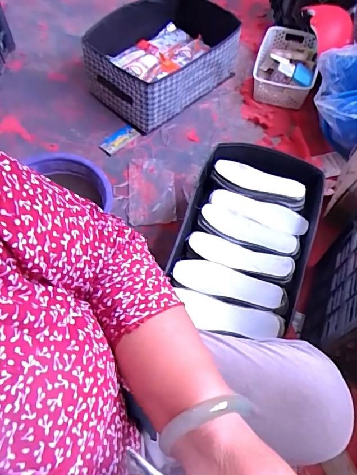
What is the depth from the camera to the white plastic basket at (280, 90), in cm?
128.1
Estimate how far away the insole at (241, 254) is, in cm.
81.5
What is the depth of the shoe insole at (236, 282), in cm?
77.7
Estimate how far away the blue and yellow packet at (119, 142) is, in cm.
116.6
